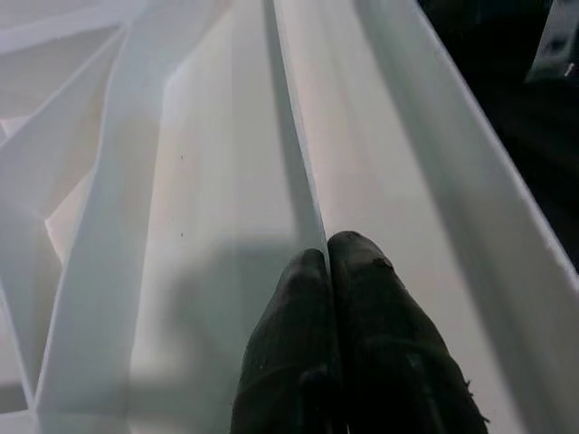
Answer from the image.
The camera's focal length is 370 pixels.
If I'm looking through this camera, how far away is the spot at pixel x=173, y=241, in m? The depth is 0.141 meters.
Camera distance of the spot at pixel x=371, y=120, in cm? It's about 14.5 centimeters away.
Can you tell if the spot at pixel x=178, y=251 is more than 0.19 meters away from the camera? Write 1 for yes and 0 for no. 0
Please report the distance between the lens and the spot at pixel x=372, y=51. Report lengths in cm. Maybe 16.9 centimeters.
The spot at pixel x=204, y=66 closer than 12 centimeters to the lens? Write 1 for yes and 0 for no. 0
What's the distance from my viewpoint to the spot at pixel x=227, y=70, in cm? Roughly 18.0 centimeters.
